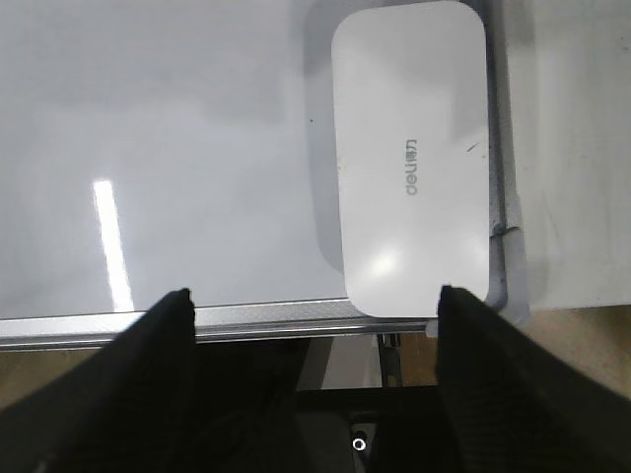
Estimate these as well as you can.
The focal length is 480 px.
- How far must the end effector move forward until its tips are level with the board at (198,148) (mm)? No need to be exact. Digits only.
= 151
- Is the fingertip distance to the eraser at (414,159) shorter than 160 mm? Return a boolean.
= True
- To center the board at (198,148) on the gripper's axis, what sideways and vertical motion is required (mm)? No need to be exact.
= left 58; up 1
